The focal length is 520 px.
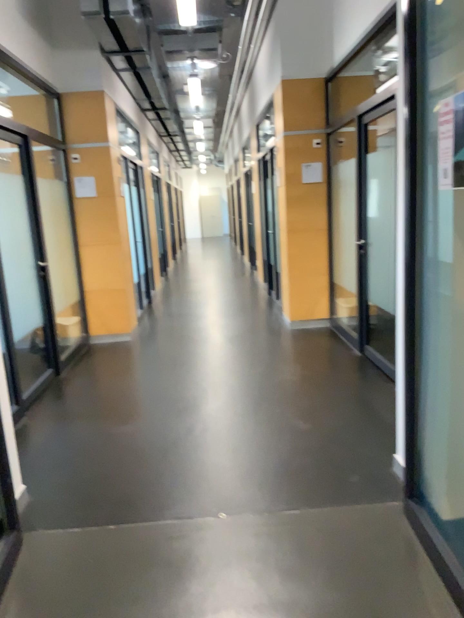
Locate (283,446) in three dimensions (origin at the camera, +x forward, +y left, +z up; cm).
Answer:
(303, -29, -81)

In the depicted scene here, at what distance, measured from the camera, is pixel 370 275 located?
14.4 ft

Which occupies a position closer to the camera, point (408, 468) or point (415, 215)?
point (415, 215)

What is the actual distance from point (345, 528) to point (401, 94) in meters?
1.87

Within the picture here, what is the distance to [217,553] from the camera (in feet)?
7.04

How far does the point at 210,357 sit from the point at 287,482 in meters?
2.39

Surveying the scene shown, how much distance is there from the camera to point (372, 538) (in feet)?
7.14

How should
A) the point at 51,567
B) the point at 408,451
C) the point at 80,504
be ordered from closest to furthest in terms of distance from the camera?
the point at 51,567 < the point at 408,451 < the point at 80,504

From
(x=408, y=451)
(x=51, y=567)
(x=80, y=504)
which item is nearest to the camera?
(x=51, y=567)

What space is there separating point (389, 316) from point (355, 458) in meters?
1.44

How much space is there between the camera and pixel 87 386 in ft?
14.1

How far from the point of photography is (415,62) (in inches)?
77.8

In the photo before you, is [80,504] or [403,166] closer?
[403,166]

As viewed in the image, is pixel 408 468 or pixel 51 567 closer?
pixel 51 567

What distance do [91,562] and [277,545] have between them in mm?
771

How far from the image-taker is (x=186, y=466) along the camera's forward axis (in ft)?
9.41

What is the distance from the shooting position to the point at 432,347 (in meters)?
2.15

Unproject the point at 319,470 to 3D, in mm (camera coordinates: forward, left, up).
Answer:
(2738, -454, -863)

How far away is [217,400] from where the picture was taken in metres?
3.82

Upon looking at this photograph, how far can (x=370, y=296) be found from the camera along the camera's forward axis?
4398 mm

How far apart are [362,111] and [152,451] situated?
9.70 feet

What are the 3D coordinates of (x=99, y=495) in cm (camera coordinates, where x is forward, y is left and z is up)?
(263, 68, -95)

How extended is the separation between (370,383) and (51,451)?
2.34 metres
